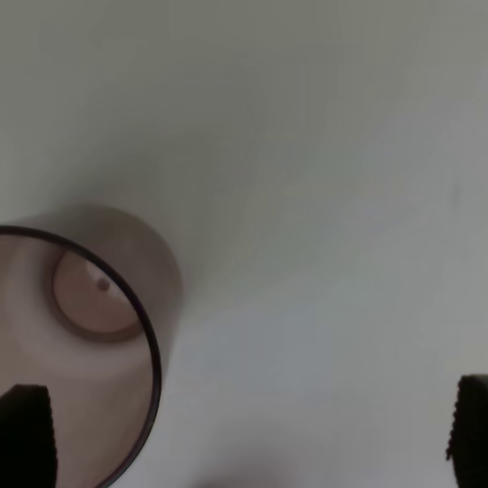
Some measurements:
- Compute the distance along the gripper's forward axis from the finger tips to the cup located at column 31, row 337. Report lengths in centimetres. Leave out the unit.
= 8.9
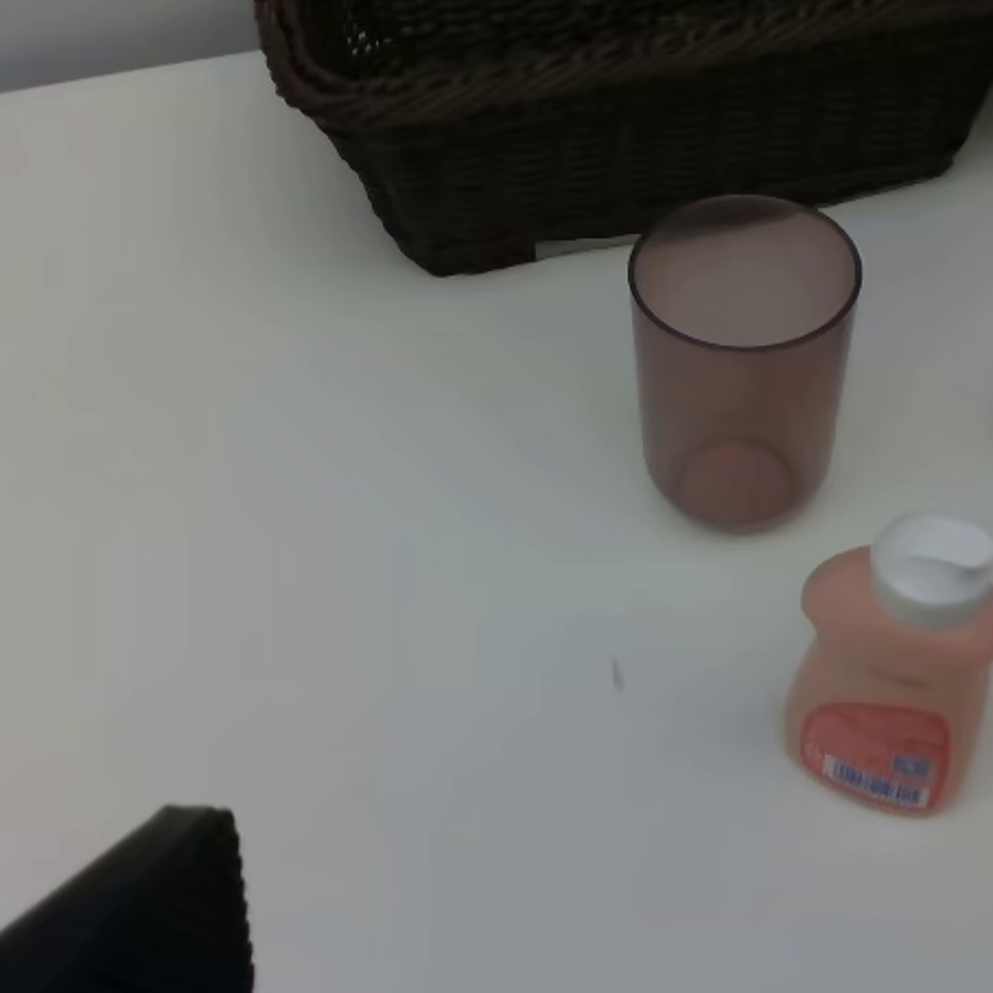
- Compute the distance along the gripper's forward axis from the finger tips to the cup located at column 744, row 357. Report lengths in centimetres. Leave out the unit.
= 25.8
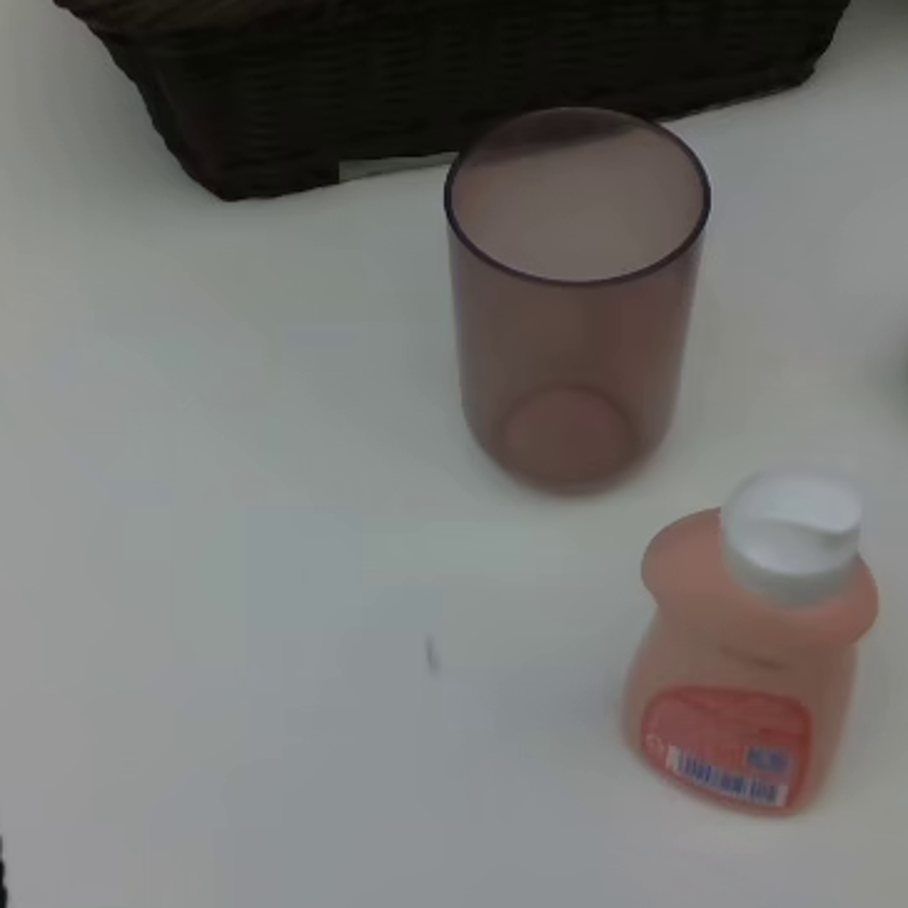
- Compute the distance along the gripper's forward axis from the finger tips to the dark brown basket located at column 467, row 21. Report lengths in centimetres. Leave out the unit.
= 40.4
